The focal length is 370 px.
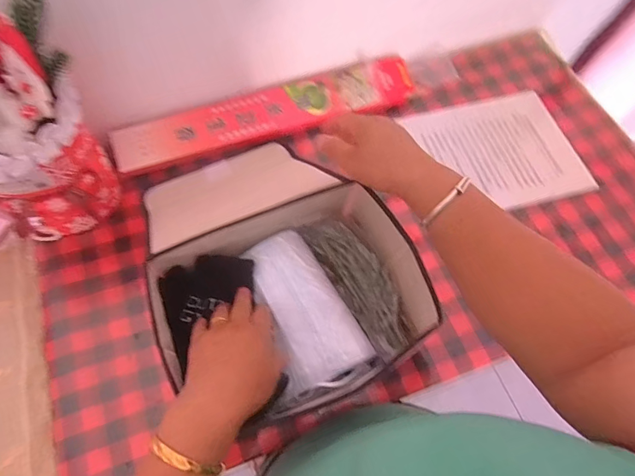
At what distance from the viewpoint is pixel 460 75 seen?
727 millimetres

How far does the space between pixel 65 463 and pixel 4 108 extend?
1.293 ft

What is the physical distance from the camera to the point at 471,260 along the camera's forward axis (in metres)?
0.329

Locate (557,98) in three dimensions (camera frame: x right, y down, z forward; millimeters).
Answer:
(422, -247, 718)

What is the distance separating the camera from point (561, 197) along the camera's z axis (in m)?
0.627

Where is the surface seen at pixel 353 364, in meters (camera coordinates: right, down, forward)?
(0.035, 0.129, 0.380)

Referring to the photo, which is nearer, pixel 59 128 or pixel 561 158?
pixel 59 128

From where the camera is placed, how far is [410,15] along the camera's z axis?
882 millimetres

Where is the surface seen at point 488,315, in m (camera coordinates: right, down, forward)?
(0.143, 0.067, 0.329)

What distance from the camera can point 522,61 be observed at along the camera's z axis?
752 millimetres

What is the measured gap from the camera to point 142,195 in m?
0.558

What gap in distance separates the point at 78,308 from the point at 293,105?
44.5 cm

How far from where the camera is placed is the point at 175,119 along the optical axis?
0.583 m

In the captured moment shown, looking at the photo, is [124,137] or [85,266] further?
[124,137]

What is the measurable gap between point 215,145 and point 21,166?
282 mm

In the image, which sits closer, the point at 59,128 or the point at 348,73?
the point at 59,128

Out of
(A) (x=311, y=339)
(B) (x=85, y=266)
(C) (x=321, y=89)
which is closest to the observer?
(A) (x=311, y=339)

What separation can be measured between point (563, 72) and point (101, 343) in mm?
897

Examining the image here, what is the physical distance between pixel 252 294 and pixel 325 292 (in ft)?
0.277

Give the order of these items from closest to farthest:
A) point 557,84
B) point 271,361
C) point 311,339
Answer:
1. point 271,361
2. point 311,339
3. point 557,84

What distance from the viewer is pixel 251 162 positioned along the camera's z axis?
0.595 metres

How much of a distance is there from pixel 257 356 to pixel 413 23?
0.860 metres

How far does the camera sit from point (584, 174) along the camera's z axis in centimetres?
65.5
